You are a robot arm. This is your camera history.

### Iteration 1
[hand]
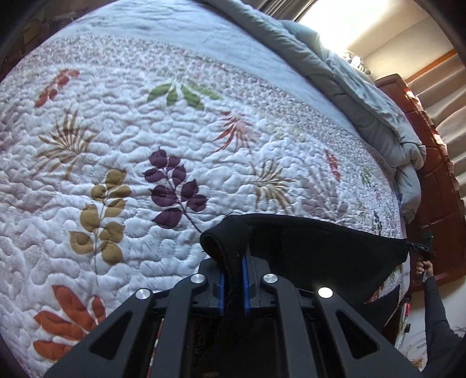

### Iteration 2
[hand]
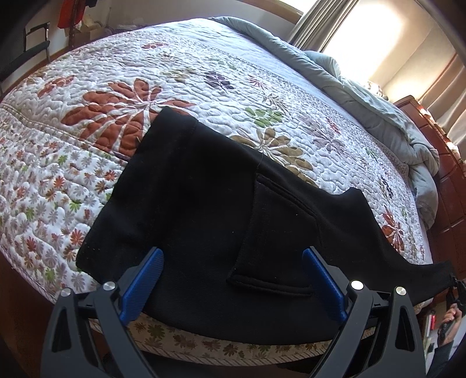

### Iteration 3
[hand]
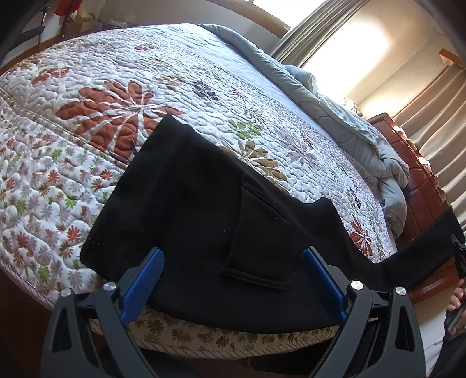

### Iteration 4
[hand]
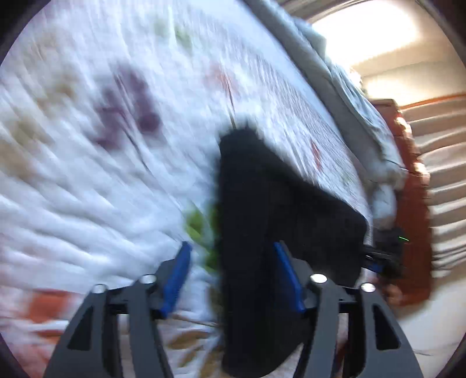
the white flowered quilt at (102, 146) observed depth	75 millimeters
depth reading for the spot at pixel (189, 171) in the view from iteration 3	148 millimeters
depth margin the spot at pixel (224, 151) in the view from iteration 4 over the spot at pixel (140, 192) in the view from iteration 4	52 millimeters
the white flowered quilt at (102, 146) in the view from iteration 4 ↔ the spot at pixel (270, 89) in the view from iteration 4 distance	270 millimeters
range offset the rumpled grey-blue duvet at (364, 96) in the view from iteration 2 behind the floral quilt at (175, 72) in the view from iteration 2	428 millimeters
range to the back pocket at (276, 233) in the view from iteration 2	147 millimeters
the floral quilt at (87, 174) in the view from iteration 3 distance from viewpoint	127 millimeters
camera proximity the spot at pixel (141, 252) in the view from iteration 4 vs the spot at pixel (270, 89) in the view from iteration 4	the spot at pixel (141, 252) in the view from iteration 4
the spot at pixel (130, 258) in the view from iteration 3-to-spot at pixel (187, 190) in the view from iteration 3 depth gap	44 millimeters
